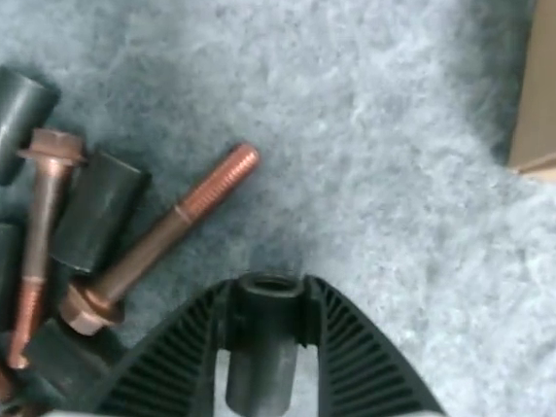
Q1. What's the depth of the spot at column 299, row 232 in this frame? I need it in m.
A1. Approximately 0.133 meters

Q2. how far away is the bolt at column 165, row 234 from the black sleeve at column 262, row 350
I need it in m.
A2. Approximately 0.045 meters

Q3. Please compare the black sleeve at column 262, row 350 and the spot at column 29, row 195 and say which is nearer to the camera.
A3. The black sleeve at column 262, row 350

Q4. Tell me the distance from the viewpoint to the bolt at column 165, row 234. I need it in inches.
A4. Approximately 5.1 inches

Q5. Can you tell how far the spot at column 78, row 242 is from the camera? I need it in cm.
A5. Approximately 12.6 centimeters

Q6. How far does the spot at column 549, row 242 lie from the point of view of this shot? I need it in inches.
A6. Approximately 5.0 inches

